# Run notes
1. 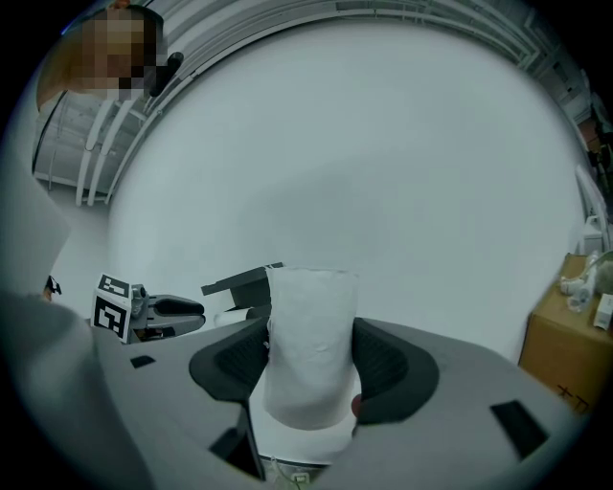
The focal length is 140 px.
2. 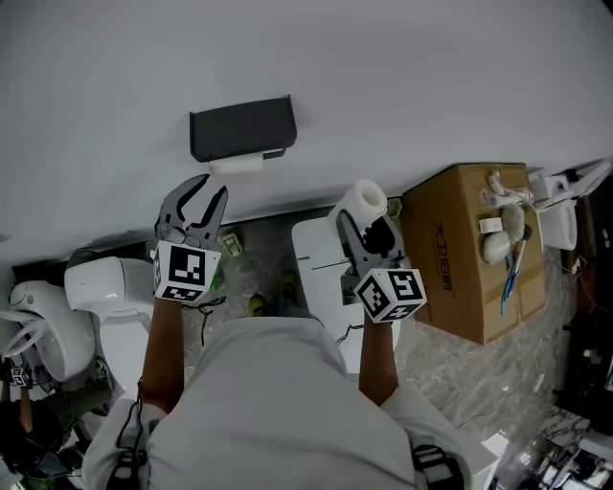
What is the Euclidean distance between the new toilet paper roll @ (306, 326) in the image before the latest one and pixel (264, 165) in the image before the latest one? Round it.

0.38m

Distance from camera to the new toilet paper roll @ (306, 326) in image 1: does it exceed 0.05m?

yes

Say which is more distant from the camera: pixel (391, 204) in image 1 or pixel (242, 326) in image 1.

pixel (391, 204) in image 1

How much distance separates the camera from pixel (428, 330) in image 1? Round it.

0.25m

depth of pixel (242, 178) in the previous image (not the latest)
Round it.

0.36m

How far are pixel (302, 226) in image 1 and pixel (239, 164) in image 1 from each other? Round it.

0.27m

